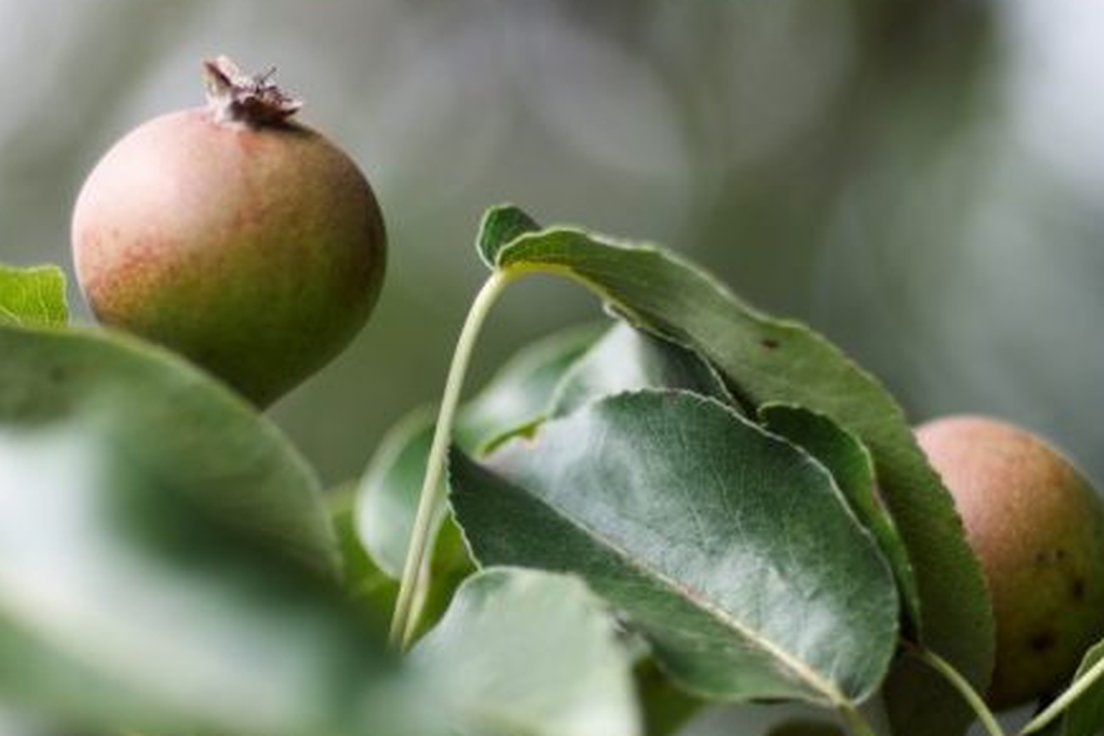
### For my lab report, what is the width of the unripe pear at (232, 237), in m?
0.034

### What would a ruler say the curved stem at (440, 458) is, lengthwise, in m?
0.042

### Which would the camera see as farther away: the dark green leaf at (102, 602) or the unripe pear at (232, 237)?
unripe pear

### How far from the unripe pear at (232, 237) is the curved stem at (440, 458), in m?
0.033

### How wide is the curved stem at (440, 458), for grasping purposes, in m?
0.002

